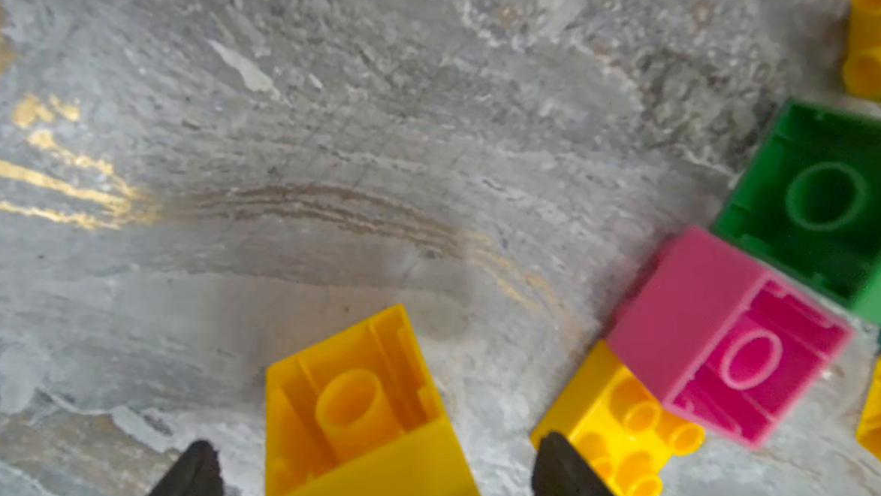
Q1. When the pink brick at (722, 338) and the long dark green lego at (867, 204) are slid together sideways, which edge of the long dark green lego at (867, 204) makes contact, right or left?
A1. left

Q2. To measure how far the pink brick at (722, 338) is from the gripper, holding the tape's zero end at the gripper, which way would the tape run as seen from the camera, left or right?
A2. right

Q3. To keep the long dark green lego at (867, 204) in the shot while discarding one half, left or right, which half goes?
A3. left

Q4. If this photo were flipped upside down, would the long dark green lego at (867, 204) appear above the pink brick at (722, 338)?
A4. no

